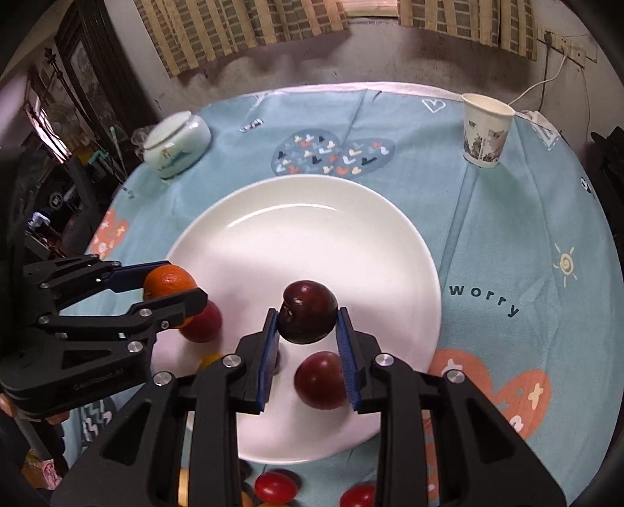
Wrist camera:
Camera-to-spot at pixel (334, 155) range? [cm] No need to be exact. about 29 cm
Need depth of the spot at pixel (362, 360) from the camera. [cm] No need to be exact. about 8 cm
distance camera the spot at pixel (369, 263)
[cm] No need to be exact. about 20 cm
